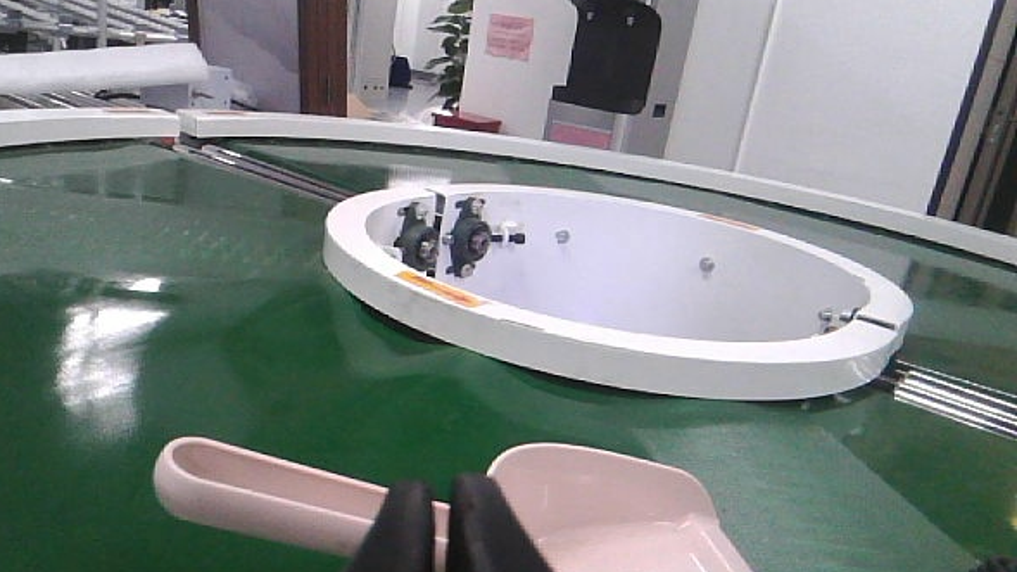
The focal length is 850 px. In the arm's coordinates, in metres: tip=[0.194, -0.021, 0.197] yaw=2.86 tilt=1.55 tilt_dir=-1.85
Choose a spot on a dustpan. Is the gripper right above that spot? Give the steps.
Dustpan: pixel (655, 550)
Where the gripper would land: below the picture
Error right in the picture ≈ 0.134 m
Error up in the picture ≈ 0.259 m
Picture right, in the arm's axes = (cos(yaw), sin(yaw)) = (cos(2.86), sin(2.86)) = (-0.961, 0.278)
Picture up, in the arm's axes = (-sin(yaw), cos(yaw)) = (-0.278, -0.961)
Move = error right * picture right + error up * picture up = 0.134 * (-0.961, 0.278) + 0.259 * (-0.278, -0.961) = (-0.201, -0.212) m
Goal = tip + move = (0.194, -0.021) + (-0.201, -0.212) = (-0.007, -0.233) m
Distance to move = sqrt((-0.201)^2 + (-0.212)^2) = 0.292 m
Lined up (within 0.02 m)? 0.292 >= 0.02, so no
